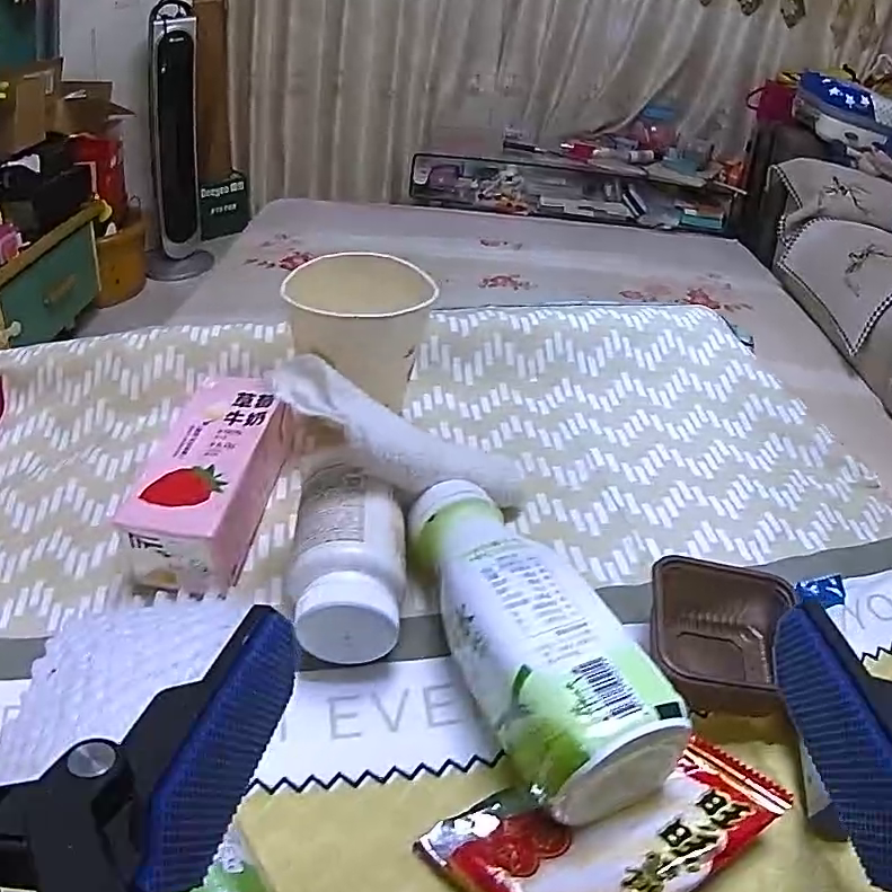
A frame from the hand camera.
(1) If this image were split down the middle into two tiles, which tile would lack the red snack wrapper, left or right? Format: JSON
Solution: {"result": "left"}
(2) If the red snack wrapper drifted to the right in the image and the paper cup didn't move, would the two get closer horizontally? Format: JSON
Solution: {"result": "no"}
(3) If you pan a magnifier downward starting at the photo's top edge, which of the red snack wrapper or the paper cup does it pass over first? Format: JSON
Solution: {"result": "the paper cup"}
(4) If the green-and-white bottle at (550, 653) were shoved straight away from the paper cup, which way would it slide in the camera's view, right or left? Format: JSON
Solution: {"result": "right"}
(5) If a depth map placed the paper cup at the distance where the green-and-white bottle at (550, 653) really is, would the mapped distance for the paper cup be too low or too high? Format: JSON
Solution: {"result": "too low"}
